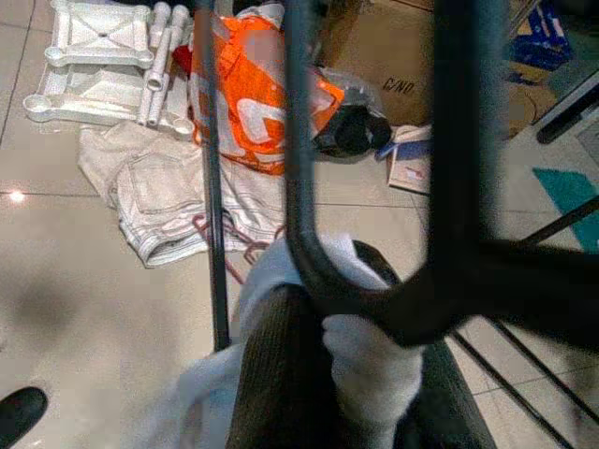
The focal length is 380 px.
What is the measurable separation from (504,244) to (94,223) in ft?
2.991

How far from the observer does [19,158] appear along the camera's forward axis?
845mm

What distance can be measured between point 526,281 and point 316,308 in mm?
34

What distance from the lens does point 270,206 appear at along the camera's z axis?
3.126 ft

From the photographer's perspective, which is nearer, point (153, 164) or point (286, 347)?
point (286, 347)

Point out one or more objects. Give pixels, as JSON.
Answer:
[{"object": "white garment", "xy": [360, 352]}]

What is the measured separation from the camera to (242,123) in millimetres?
891

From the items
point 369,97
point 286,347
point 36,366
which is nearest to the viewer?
point 286,347

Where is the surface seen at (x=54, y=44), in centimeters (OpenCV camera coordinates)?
(-64.2, -46.4, 98.5)

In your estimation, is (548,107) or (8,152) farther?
(548,107)

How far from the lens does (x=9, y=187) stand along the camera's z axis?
805 mm

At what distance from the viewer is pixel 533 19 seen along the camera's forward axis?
3.705 feet

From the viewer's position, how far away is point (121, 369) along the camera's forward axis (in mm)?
708

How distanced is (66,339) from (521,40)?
138.5 centimetres

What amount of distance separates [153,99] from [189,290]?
1.700ft

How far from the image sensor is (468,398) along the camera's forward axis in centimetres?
6.6

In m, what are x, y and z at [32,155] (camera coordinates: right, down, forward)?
(-0.611, -0.149, 0.858)

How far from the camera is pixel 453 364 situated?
7.0 cm
